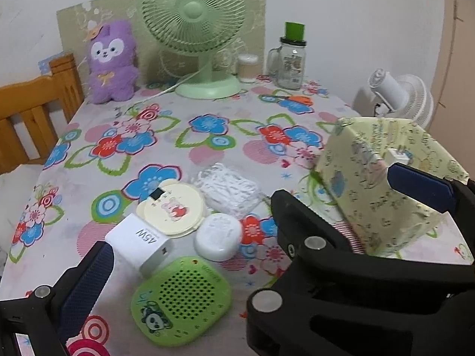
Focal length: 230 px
As seen in the photo, which lies farther from the camera: the green speaker or the floral tablecloth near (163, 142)?
=> floral tablecloth
What distance is the round cream compact from the camera at? Give it in inches. Round it. Digits only.
=> 10
What does the white oval case measure across? Give it in inches. Round it. Digits only.
=> 2
